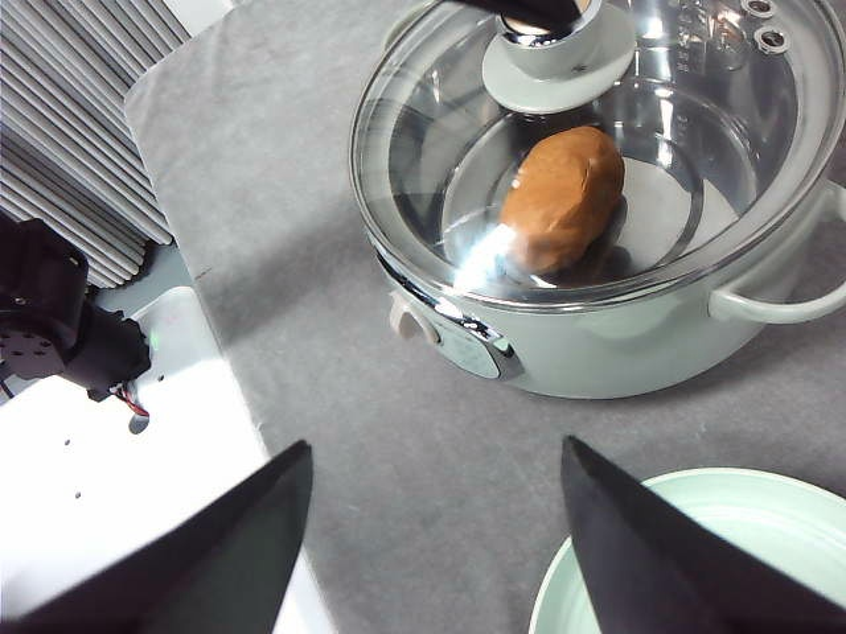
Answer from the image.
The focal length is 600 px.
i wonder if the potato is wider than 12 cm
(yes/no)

no

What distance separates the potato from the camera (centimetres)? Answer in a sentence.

I'd estimate 32.0 cm.

